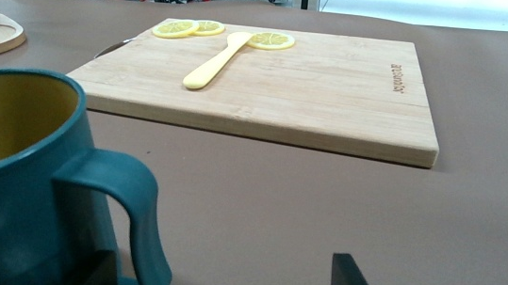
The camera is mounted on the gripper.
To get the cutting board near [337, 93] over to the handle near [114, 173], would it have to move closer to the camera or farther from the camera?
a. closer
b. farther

a

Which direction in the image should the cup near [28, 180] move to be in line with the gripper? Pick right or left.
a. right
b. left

a

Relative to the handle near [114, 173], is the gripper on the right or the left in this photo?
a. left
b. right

b

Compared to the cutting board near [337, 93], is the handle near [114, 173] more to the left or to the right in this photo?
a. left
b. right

a

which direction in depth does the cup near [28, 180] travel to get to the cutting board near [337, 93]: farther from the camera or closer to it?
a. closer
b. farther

b

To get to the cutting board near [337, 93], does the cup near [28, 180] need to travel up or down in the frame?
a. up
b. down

a

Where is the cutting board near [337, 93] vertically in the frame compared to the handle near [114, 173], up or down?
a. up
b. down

a

